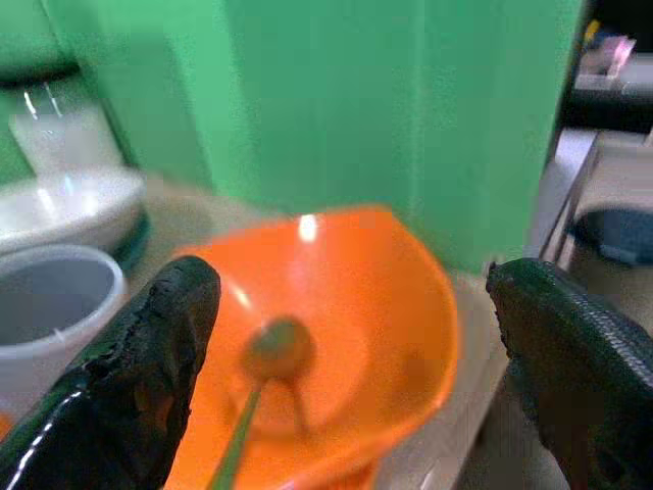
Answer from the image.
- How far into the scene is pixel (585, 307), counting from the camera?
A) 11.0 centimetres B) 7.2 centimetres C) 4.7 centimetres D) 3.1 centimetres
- B)
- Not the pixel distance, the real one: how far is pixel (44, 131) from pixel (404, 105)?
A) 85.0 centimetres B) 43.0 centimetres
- B)
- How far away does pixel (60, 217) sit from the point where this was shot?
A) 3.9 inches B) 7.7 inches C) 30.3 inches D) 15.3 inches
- D)
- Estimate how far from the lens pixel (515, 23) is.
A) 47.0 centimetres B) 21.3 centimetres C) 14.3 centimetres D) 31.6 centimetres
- B)
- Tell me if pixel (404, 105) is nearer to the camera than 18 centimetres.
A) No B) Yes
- A)
